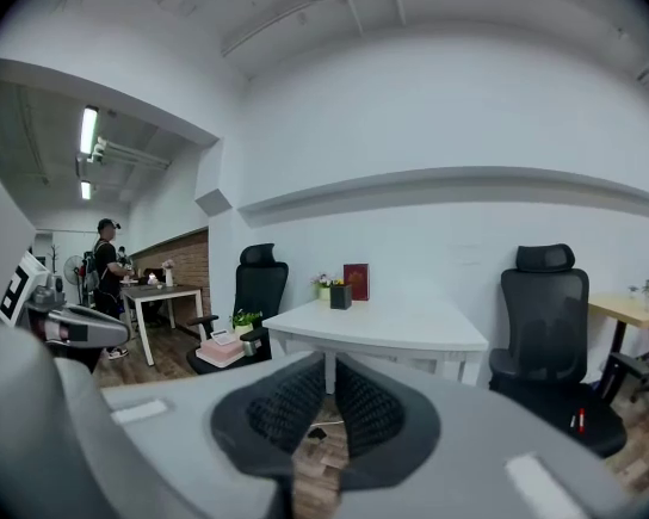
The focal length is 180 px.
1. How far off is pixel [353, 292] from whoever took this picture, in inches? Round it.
42 in
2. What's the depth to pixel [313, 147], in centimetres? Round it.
112 cm
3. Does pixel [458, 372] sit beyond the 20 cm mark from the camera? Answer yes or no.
Yes
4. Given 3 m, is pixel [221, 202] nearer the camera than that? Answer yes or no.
Yes
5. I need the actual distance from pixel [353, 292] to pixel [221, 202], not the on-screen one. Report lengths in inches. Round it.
51 in
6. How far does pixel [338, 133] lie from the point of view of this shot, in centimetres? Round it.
105 cm
